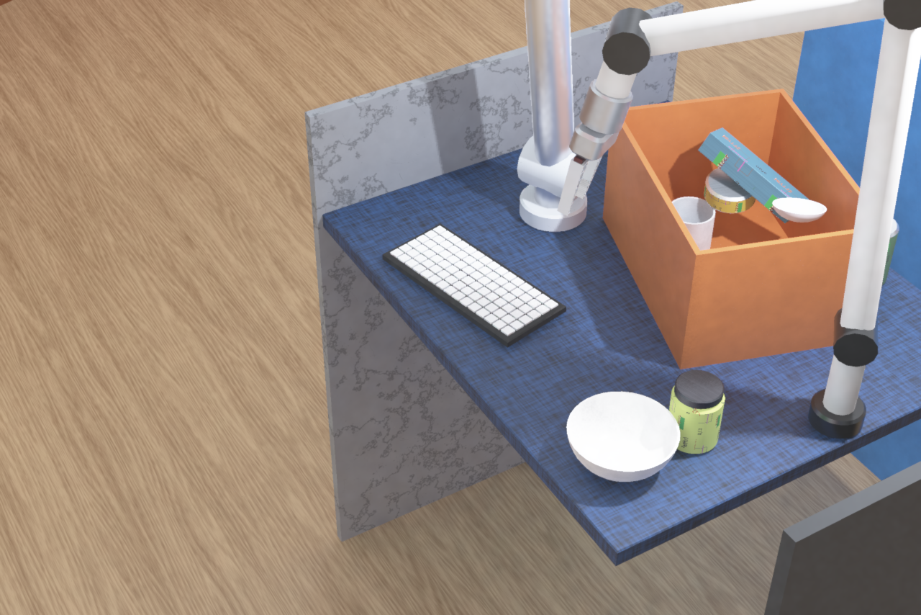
[INFO] camera range to the bowl at column 622, row 436 (m): 2.04
[INFO] distance camera to the box at column 747, row 170 (m): 2.27
[INFO] pixel column 16, row 162-pixel column 698, row 299 closer to camera: pixel column 698, row 299
[INFO] distance from camera to the keyboard at column 474, row 284 (m): 2.28
[INFO] depth reading for pixel column 385, row 33 (m): 4.69
